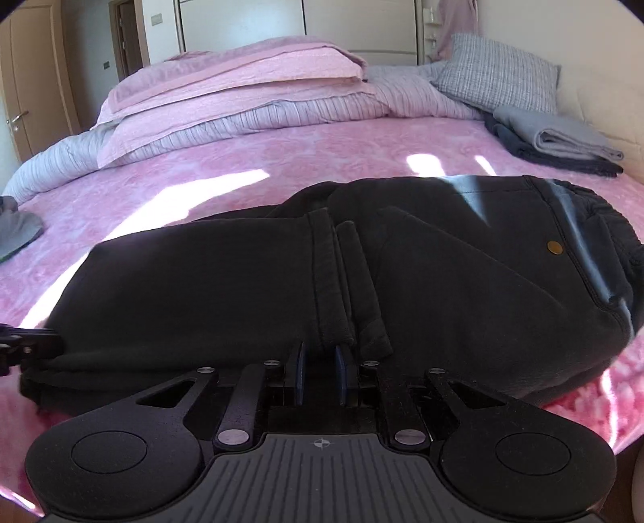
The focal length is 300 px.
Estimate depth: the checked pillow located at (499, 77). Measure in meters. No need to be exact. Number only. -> 0.60
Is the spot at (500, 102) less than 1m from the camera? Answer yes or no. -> Yes
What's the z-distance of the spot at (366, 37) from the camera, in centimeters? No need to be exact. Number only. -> 170
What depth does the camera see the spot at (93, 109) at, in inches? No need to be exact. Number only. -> 80
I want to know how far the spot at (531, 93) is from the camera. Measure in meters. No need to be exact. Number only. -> 0.58
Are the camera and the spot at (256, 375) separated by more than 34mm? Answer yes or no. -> Yes
